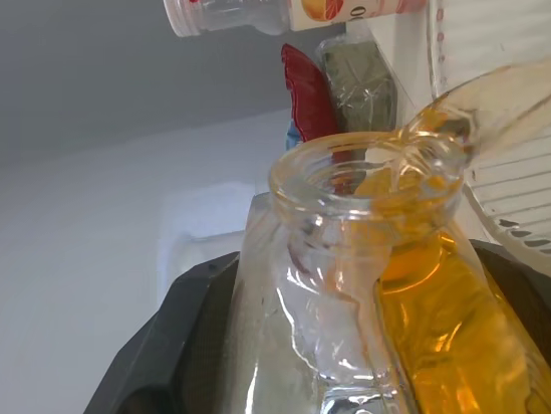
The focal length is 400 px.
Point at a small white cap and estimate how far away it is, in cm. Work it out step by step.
Pixel: (182, 11)
Edge pixels: (165, 10), (198, 6)
Size in pixels = sqrt((198 - 165)^2 + (10 - 6)^2) = 33 px
Real size ≈ 2.5 cm
Distance = focal length * real size / size in pixels = 400 * 2.5 / 33 = 30.3 cm
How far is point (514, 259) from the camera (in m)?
0.082
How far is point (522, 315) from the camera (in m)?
0.073
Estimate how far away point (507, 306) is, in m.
0.075
